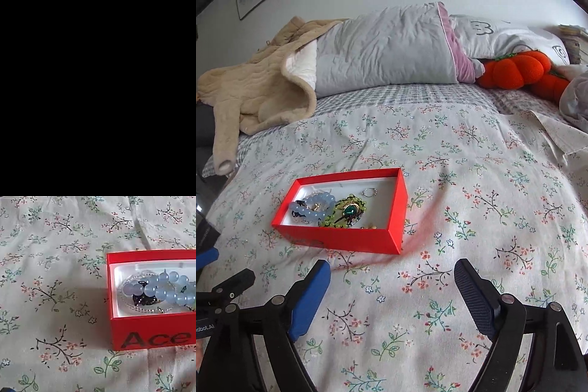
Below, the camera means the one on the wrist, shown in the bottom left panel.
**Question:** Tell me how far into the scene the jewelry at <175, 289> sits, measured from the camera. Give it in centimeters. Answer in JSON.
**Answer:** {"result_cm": 21.3}

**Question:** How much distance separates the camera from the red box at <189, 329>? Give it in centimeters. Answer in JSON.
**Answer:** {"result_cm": 19.2}

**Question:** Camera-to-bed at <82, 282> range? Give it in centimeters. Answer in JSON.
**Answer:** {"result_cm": 28.2}

